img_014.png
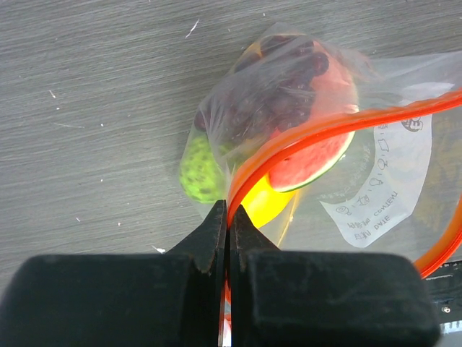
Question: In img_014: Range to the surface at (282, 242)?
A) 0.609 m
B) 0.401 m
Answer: B

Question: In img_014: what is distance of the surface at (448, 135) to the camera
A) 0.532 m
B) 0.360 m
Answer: B

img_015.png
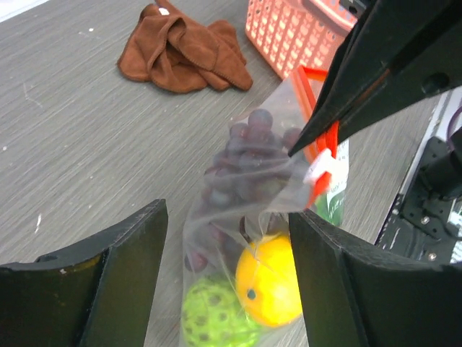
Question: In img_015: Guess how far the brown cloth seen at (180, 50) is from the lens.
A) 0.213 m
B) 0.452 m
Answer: B

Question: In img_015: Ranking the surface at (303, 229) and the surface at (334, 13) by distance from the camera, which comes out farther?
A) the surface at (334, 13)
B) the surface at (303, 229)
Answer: A

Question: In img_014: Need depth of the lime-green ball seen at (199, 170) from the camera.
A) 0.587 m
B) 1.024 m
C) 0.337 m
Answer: C

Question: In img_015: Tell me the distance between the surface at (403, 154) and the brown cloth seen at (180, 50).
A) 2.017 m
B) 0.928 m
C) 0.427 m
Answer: C

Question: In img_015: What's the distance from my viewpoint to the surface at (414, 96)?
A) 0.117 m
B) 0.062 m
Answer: A

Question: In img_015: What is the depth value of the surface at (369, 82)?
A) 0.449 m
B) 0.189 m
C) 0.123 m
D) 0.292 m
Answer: C

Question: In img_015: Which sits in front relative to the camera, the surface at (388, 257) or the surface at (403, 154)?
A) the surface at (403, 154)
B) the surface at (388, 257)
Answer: B

